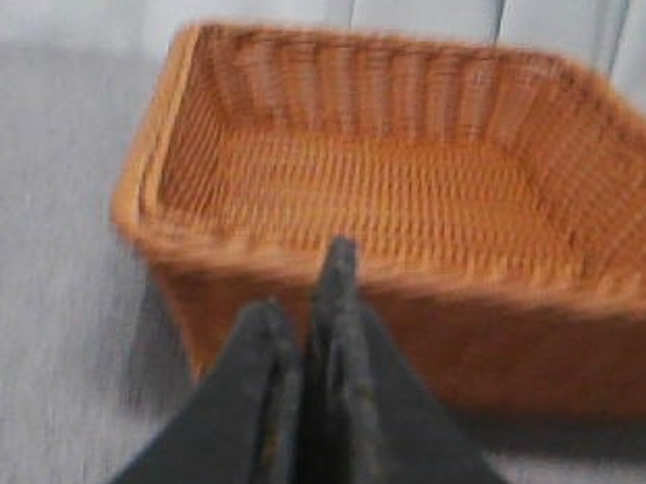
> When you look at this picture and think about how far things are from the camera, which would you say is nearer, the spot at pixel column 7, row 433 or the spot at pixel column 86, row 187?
the spot at pixel column 7, row 433
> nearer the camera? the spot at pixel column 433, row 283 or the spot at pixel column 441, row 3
the spot at pixel column 433, row 283
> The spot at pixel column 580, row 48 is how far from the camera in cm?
78.9 centimeters
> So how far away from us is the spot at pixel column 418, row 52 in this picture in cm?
61.2 centimeters
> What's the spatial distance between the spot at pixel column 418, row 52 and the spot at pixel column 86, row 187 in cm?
21.9 centimeters
